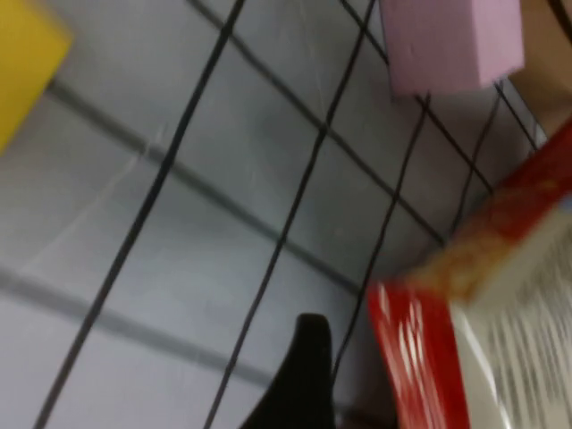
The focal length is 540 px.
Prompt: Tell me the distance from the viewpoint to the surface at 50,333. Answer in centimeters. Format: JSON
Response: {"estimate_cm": 13.0}

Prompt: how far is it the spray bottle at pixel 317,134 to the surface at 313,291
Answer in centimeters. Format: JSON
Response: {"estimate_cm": null}

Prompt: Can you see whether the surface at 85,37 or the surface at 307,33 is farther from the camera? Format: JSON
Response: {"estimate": "surface at 307,33"}

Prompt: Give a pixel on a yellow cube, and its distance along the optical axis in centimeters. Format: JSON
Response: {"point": [22, 62], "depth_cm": 8.8}

